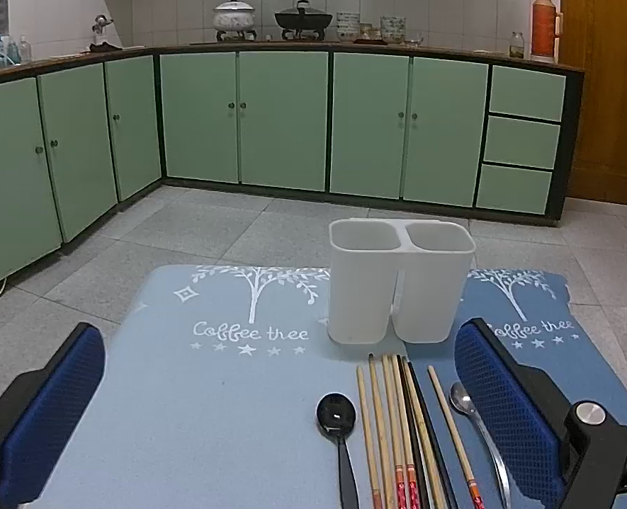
Is it the case that the spot at pixel (194,243) is closer to the camera than the spot at pixel (172,175)? Return a boolean. True
Is the spot at pixel (289,119) less than 100 cm from the camera? Return a boolean. False
How far away from the viewer does the spot at pixel (291,79) sit? Measure in centimeters. Along the camera's viewing axis, the spot at pixel (291,79) is 193 cm out.
From the camera, how far is the spot at pixel (169,128)? Measure in centimeters. From the viewpoint of this photo, the spot at pixel (169,128) is 219 cm away.
Report the depth value at the spot at pixel (290,168). Measure in centimeters. Relative to the camera, the spot at pixel (290,168) sits at a depth of 215 cm.
How far away does the spot at pixel (595,110) sit from the point where this was shot? Measure in centimeters. The camera sees the spot at pixel (595,110) at a depth of 210 cm.
